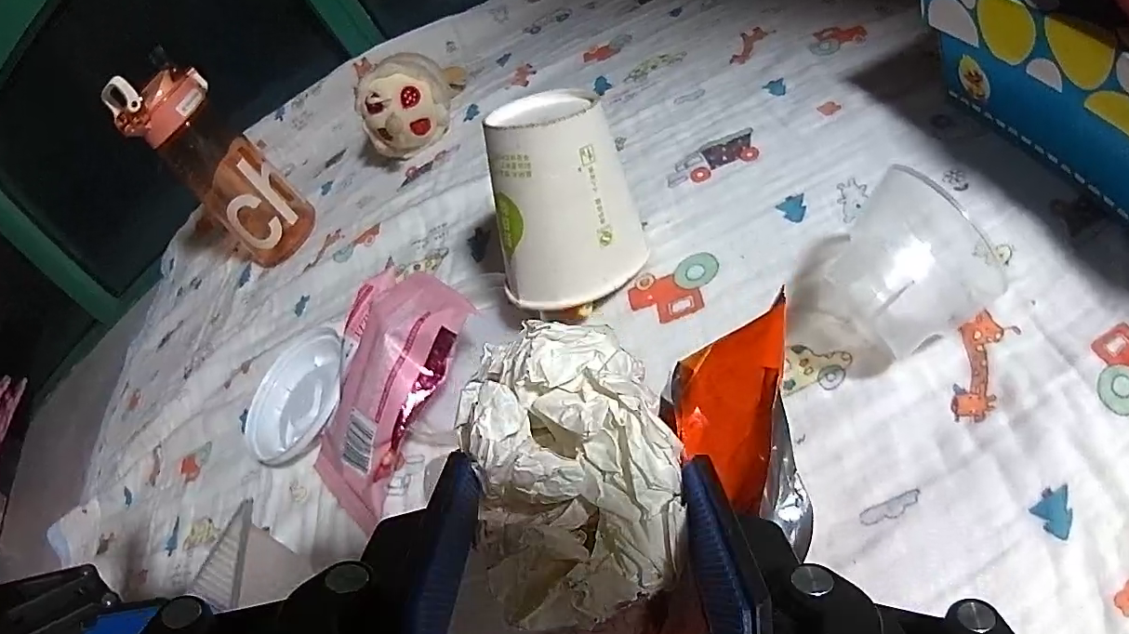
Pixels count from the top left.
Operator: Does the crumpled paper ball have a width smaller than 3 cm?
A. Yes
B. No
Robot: B
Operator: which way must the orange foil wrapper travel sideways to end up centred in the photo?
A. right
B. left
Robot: B
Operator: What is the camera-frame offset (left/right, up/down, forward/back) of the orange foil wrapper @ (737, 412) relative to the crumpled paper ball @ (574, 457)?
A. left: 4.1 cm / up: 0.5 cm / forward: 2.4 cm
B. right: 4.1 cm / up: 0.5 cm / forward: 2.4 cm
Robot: B
